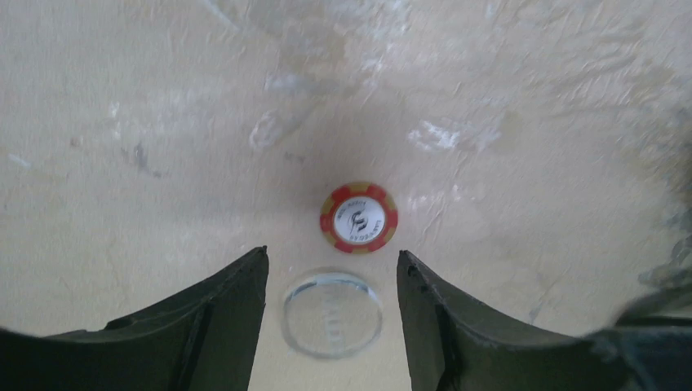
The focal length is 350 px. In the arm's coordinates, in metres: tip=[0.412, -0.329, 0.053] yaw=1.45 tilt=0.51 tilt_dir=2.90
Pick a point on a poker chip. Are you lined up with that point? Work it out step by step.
Poker chip: pixel (359, 216)
Spot straight below the gripper: (330, 223)
Gap right in the image ~ 0.015 m
Gap up in the image ~ 0.004 m
Image right, in the arm's axes = (cos(yaw), sin(yaw)) = (cos(1.45), sin(1.45)) = (0.121, 0.993)
Image up, in the arm's axes = (-sin(yaw), cos(yaw)) = (-0.993, 0.121)
Move = gap right * image right + gap up * image up = 0.015 * (0.121, 0.993) + 0.004 * (-0.993, 0.121) = (-0.002, 0.015) m
Target = tip + move = (0.412, -0.329) + (-0.002, 0.015) = (0.410, -0.314) m
Distance to move = sqrt((-0.002)**2 + 0.015**2) = 0.015 m
Lined up (within 0.02 m)? 0.015 < 0.02, so yes
